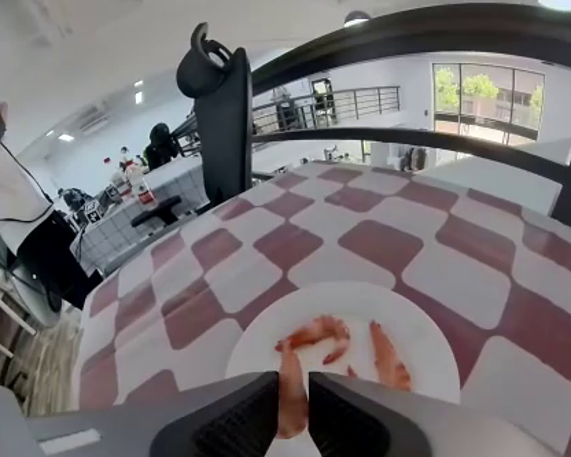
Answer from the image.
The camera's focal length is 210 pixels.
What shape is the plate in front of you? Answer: The plate is round.
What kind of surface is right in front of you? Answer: It is a tabletop with a red and white checkered pattern.
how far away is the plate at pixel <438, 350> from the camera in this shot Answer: In camera coordinates, the plate at pixel <438, 350> has a depth of 9.4 cm.
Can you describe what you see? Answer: My gripper is holding an orange-pink, shrimp-like item over a white plate with more such pieces on it, in a bright room with a railing and large windows in the background.
